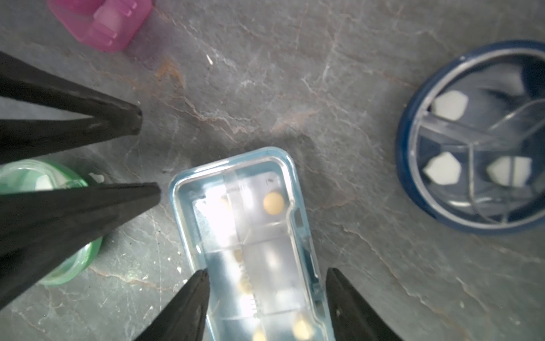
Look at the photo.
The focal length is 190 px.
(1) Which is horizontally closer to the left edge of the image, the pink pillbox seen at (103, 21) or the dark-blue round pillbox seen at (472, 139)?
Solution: the pink pillbox
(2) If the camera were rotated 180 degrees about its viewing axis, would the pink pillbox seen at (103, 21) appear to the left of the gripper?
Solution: no
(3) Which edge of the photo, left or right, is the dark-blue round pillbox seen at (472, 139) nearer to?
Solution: right
